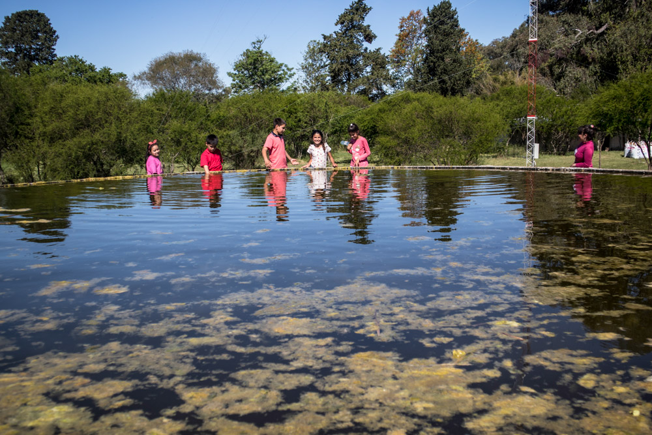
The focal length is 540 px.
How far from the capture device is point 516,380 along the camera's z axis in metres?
2.01

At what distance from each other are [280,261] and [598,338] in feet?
7.34

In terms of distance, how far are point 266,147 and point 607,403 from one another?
1188cm

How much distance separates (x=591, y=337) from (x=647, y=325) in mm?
345

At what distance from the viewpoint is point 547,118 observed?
36500mm

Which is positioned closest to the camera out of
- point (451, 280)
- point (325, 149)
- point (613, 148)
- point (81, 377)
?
point (81, 377)

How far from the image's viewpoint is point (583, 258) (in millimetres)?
3889

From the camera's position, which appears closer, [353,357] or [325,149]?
[353,357]

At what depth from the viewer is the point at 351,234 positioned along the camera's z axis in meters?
5.12

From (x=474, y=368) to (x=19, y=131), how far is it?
26.3m

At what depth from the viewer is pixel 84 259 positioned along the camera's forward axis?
416 cm

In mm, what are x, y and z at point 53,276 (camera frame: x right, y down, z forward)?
(-1833, 400, 3633)

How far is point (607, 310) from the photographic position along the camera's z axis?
275cm

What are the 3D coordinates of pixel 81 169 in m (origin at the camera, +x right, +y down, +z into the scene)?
(-11.30, -2.23, 24.89)

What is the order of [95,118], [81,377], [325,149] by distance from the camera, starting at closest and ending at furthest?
[81,377] < [325,149] < [95,118]

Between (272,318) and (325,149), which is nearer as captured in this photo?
(272,318)

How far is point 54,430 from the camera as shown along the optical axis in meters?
1.73

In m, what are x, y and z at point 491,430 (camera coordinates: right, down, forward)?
(0.52, 0.67, 1.70)

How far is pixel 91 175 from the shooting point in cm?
2525

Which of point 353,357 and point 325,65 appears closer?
point 353,357

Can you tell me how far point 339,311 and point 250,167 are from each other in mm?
30472

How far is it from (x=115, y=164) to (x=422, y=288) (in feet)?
84.1

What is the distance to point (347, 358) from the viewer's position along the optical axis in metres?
2.24
